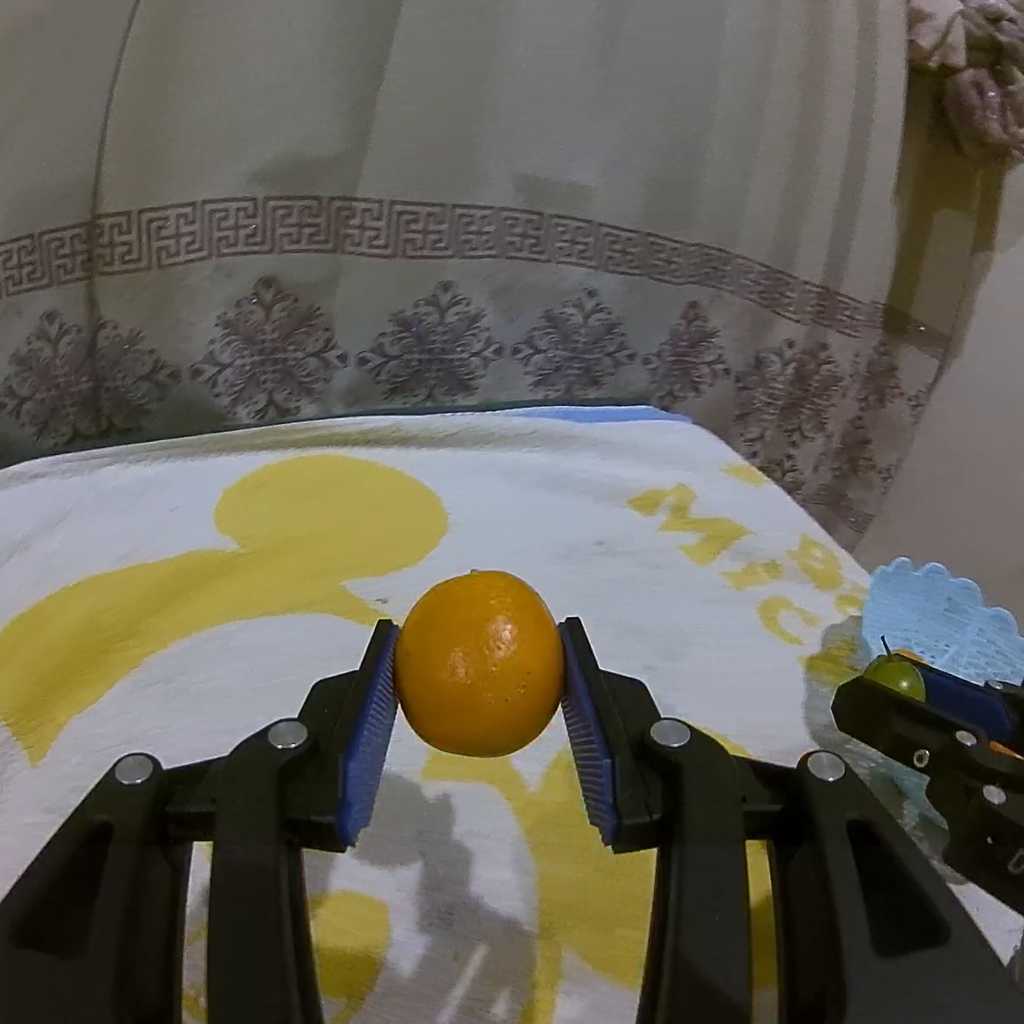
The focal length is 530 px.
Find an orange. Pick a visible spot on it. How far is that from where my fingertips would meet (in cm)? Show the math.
Where the fingertips would meet: pixel (476, 634), depth ≈ 13.1 cm
Orange: pixel (476, 658), depth ≈ 10.0 cm
Forward = object depth - fingertip depth = 10.0 - 13.1 = -3.1 cm
Right of the fingertips ≈ 0.0 cm
Down from the fingertips ≈ -0.3 cm
Straight-line distance = sqrt(forward^2 + right^2 + down^2) = sqrt((-3.1)^2 + 0.0^2 + (-0.3)^2) = 3.1 cm
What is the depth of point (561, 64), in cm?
34.2
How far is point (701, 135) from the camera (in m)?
0.42
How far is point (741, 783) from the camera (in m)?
0.07
